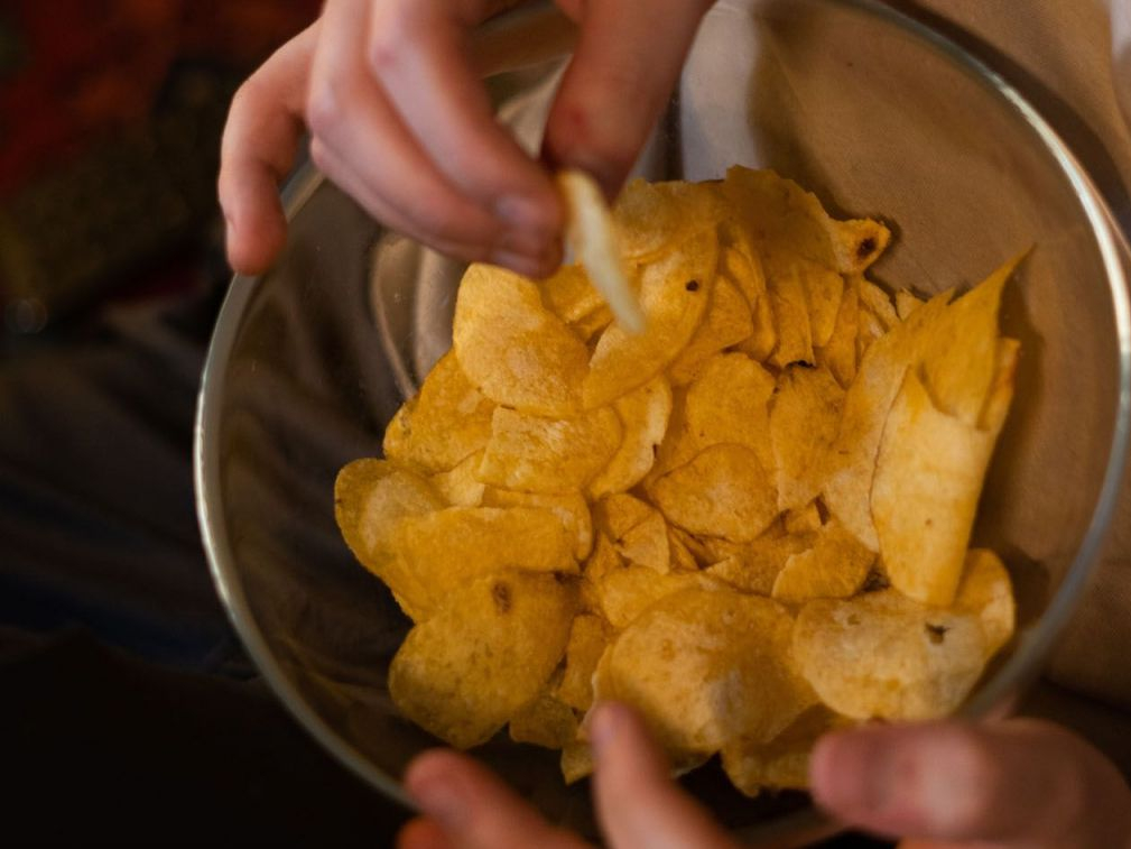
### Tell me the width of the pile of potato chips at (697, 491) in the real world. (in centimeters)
17.6

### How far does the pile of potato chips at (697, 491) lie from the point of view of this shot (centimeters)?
48.7

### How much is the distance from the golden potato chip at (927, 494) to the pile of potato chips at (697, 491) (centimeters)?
7.5

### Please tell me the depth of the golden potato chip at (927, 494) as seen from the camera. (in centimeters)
43.7

